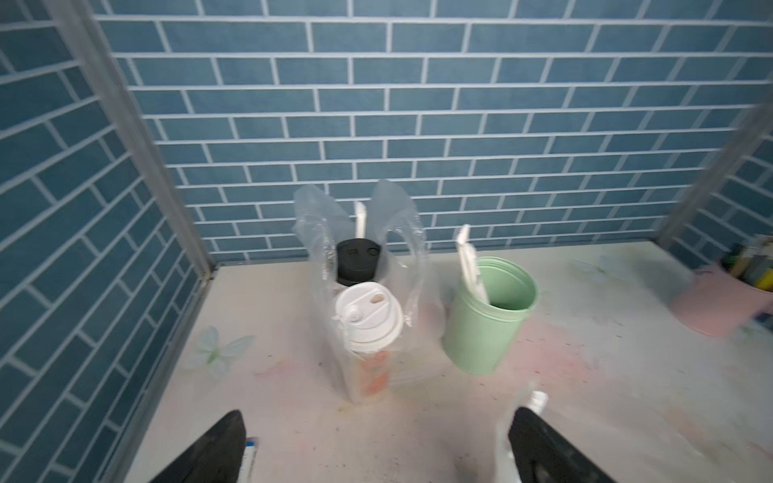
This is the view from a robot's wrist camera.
* **the plastic carrier bag seen at (422, 358) z distance from camera:** 47.1 centimetres
* **lateral gap to the plastic carrier bag seen at (422, 358):** 7.9 centimetres right
* **the mint-green cylinder seen at (481, 327) offset left or right:** 15.0 centimetres right
